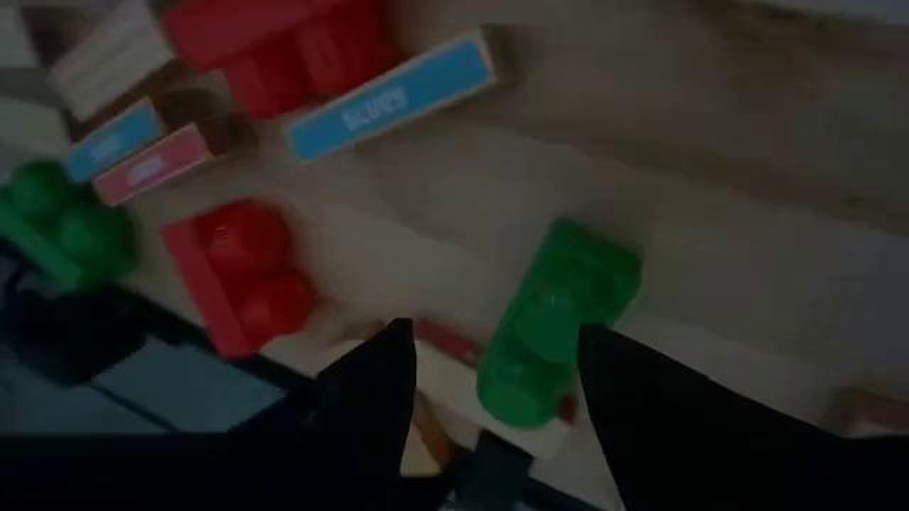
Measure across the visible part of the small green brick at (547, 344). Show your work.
True size ≈ 6.6 cm
Edge pixels: (506, 423), (604, 239)
Size in pixels = √((604 − 506)² + (423 − 239)²) = 208 px
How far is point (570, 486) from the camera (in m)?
0.202
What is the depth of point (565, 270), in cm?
13.4
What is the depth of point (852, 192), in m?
0.119
